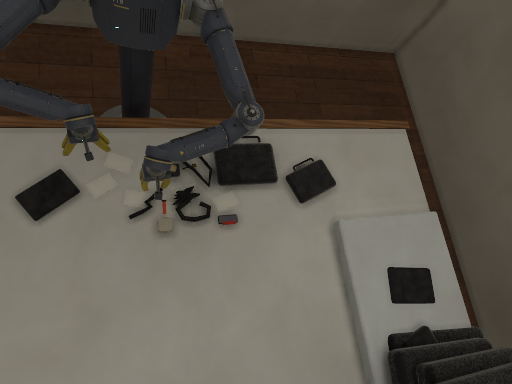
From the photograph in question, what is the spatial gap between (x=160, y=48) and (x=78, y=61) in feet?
4.465

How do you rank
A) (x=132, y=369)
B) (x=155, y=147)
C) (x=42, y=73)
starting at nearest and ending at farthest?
(x=155, y=147), (x=132, y=369), (x=42, y=73)

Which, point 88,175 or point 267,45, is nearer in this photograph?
point 88,175

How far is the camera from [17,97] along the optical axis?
3.534ft

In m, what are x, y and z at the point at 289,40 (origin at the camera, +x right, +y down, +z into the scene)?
(0.277, -1.251, 3.093)

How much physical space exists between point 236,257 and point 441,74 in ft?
7.870

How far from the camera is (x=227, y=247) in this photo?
5.425ft

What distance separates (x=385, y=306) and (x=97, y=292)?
4.056 feet

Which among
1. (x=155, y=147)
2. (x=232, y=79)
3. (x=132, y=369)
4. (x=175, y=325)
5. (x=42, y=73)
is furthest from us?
(x=42, y=73)

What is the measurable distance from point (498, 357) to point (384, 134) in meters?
1.204

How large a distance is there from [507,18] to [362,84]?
1.089 m

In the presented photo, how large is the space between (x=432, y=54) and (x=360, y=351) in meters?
2.501

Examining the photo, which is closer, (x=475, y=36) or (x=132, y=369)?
(x=132, y=369)

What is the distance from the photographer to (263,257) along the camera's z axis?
168.8cm

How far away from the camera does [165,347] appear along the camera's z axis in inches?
57.16

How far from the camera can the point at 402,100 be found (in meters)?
3.323

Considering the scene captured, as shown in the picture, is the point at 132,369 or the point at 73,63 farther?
the point at 73,63

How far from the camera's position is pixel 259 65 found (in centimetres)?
297.4

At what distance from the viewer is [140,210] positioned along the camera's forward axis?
1.578m

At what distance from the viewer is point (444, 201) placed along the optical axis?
9.943 ft

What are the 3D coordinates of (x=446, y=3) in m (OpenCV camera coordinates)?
(1.479, -1.464, 2.910)

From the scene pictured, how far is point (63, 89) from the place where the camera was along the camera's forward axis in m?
2.432

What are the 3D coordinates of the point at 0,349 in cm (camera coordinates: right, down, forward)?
(-88.4, 54.5, 129.7)
